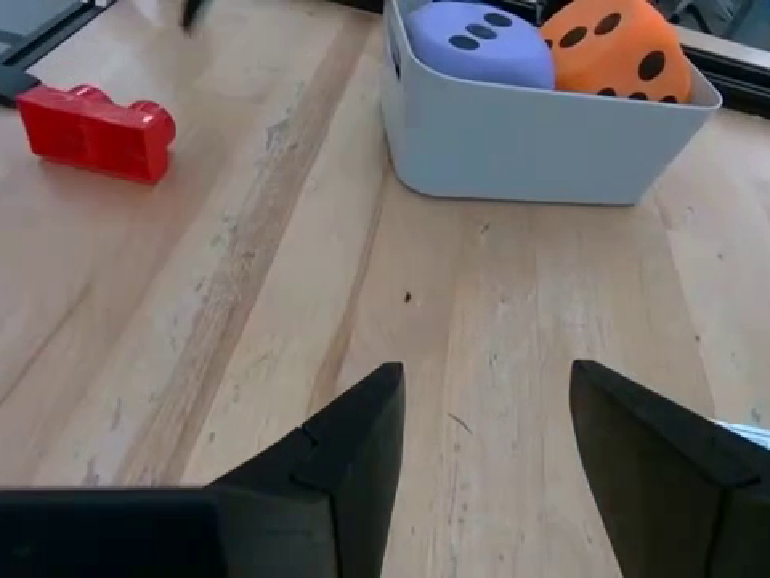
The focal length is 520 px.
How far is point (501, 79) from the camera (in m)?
0.274
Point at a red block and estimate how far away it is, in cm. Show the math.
Position in the image: (97, 135)
Edge pixels: (83, 168), (102, 91)
Size in pixels = √((102 − 83)² + (168 − 91)²) = 79 px
Actual size ≈ 4.1 cm
Distance = focal length × actual size ÷ size in pixels = 520 × 4.1 ÷ 79 = 27.0 cm
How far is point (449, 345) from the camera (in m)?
0.252
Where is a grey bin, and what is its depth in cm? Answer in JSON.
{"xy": [491, 142], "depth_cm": 28.8}
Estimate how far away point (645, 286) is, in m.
0.310
